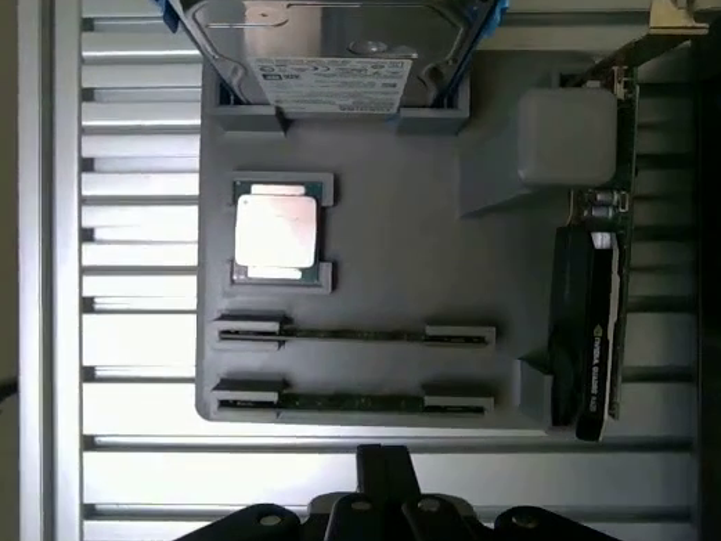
> In this image, which is closer: the hard drive at (325, 43) or point (577, 35)?
Looks like the hard drive at (325, 43).
> How far off is the upright graphics card at (590, 332) from whoever took this picture? No need to be exact.
Estimated at 9 inches.
> How far off is the grey parts tray at (384, 223) from whoever took this picture? No need to be exact.
Estimated at 12 inches.
> Distance of the silver processor at (276, 231) from the lens? No need to be exact.
11 inches, roughly.
> Could you estimate how far point (321, 60) is from the camera? No need to be exact.
8 inches or so.
